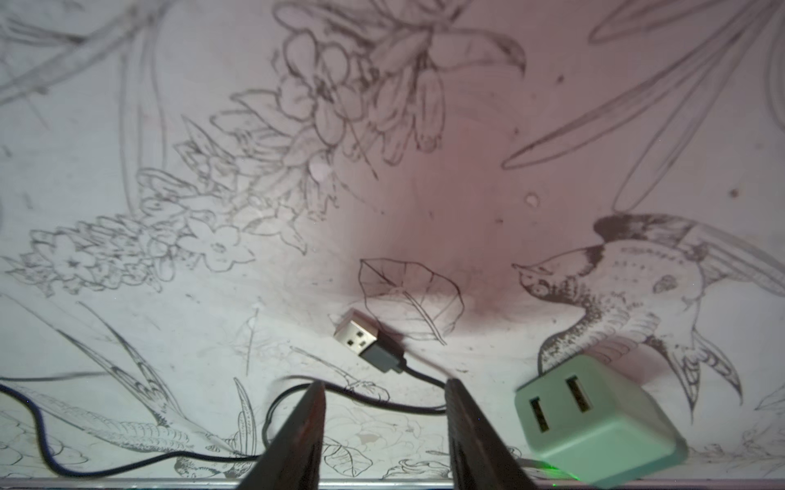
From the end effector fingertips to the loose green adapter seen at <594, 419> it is 76 millimeters.
